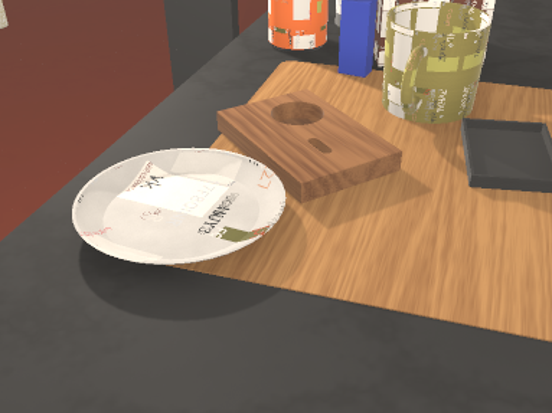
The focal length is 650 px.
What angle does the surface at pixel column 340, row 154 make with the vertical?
90 deg
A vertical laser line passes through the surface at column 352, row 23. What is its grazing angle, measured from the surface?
0 deg
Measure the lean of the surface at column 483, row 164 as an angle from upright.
90 deg
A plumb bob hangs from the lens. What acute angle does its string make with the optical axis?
56 deg
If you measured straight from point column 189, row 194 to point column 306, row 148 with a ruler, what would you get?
98mm
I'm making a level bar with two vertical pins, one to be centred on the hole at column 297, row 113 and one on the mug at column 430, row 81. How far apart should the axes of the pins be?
135mm
